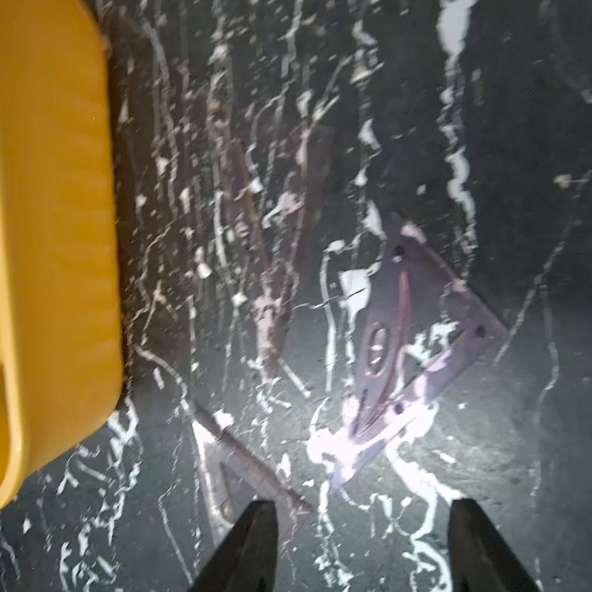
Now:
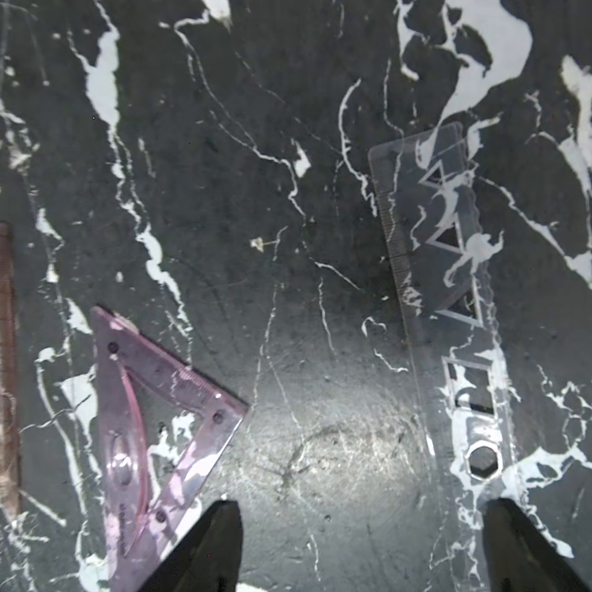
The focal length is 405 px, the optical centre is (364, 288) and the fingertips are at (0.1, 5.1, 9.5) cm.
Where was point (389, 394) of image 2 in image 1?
out of view
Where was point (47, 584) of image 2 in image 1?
[278, 444]
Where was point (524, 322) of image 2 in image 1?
out of view
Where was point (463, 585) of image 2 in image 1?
out of view
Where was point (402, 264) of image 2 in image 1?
out of view
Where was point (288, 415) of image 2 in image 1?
[547, 344]
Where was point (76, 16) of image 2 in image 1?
out of view
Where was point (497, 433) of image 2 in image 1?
out of view
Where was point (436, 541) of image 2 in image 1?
out of view
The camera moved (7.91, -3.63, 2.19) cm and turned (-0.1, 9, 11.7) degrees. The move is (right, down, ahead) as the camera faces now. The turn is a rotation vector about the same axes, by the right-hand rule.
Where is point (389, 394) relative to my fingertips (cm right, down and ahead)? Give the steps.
Same point in image 1: out of view, so can't triangulate
Estimated depth ~ 14.6 cm
Right of the camera ~ 0.9 cm
Down from the camera ~ 3.6 cm
From the fingertips = (right, down, depth) - fingertips = (0.9, 3.6, 14.6) - (0.1, 5.1, 9.5) = (0.8, -1.5, 5.1) cm
Between the fingers? no
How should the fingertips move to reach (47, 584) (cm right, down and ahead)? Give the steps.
Same point in image 1: (278, 444)
Lens distortion: small
Without the rotation = (278, 444) rotated by (0.1, -9, -11.7) degrees = (245, 471)
Shift in x = 245 - 47 = 198 px
Pixels from centre = 245 - 364 = -119 px
Depth = (focal length * move right - pixels from centre * move ahead) / shift = (405 * 7.91 - (-119) * 2.19) / 198 = (3203.55 - (-260.61)) / 198 = 3464.16 / 198 = 17.5 cm
Right of the camera ~ -13.7 cm
Down from the camera ~ 12.0 cm
From the fingertips = (right, down, depth) - fingertips = (-13.7, 12.0, 17.5) - (0.1, 5.1, 9.5) = (-13.8, 6.9, 8.0) cm
Between the fingers? no
